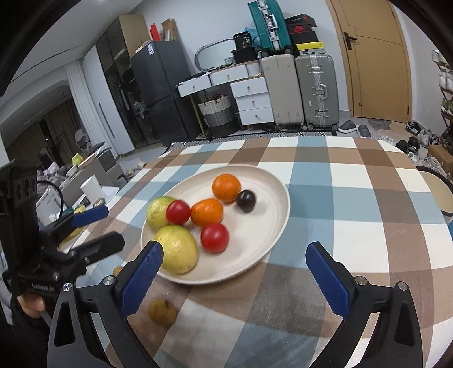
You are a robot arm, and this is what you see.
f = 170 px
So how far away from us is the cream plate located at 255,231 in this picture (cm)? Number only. 20.4
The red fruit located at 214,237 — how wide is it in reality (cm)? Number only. 3.1
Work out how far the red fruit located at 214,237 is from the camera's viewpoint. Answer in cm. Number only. 18.2
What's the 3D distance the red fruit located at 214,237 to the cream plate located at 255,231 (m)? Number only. 0.051
